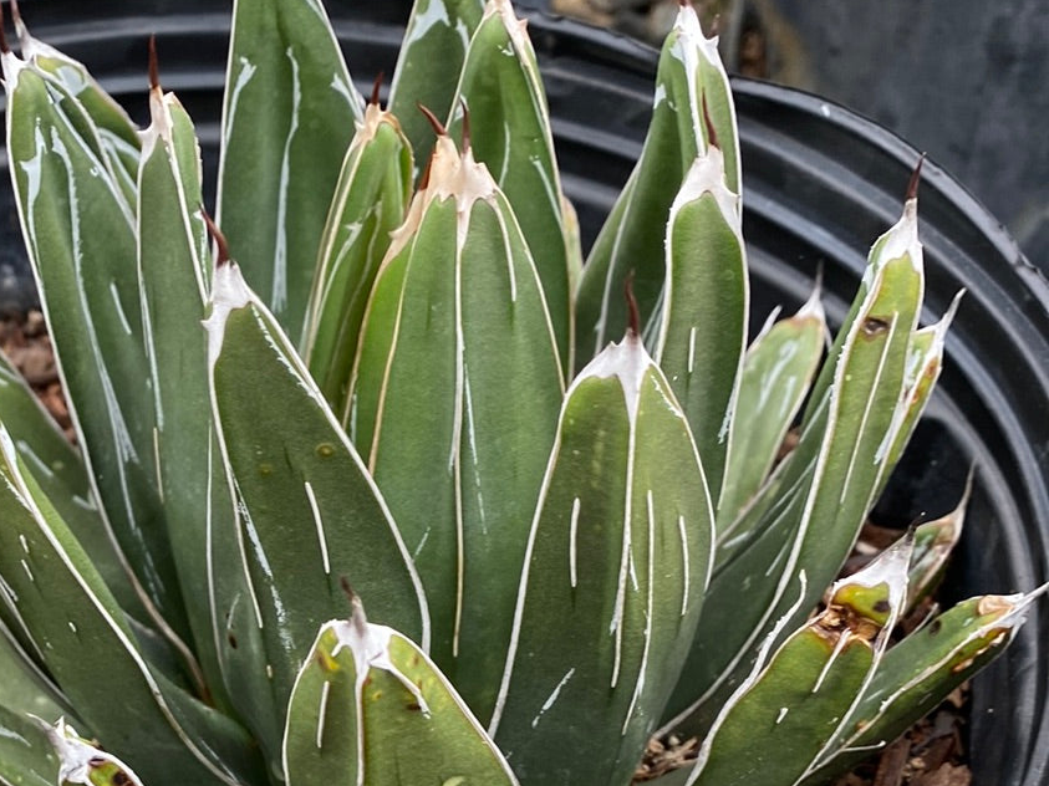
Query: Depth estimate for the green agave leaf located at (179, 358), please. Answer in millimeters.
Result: around 476 millimeters
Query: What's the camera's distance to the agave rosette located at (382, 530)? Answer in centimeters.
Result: around 43.4 centimeters
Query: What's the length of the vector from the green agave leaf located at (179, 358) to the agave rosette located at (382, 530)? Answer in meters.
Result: around 0.065 meters
